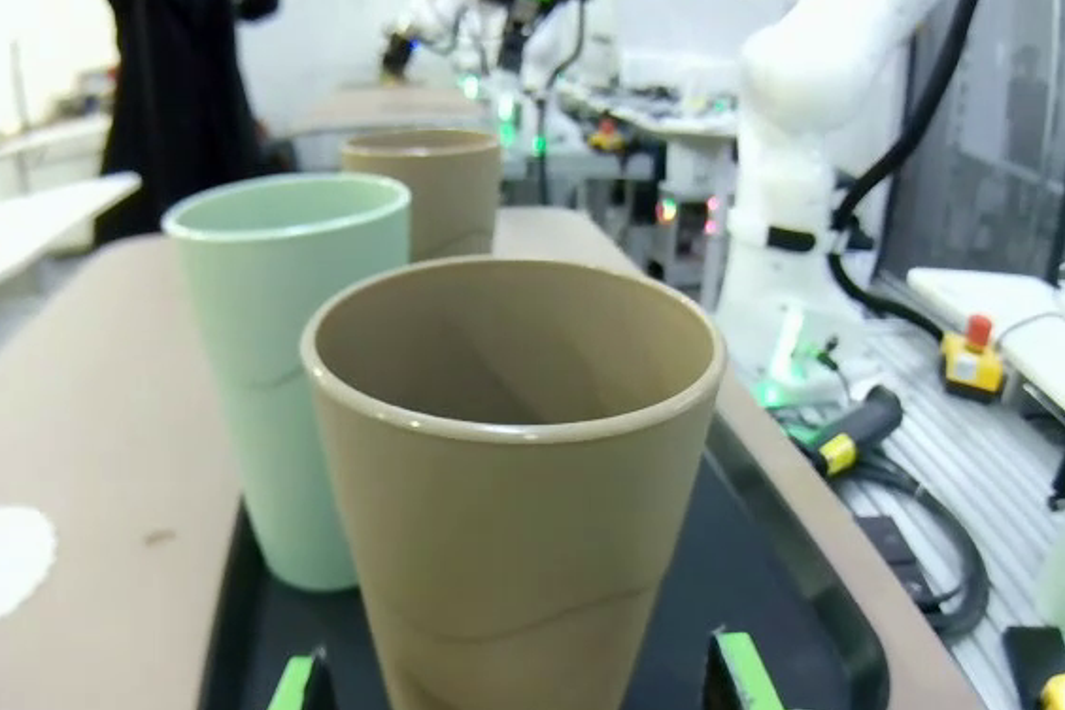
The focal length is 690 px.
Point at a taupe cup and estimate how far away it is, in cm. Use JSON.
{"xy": [497, 374], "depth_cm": 18.1}
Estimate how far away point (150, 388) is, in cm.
45.3
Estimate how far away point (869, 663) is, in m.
0.228
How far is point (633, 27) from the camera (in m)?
1.924
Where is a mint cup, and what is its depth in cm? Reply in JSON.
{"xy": [270, 246], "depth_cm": 19.6}
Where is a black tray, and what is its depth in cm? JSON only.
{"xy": [758, 580], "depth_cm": 28.5}
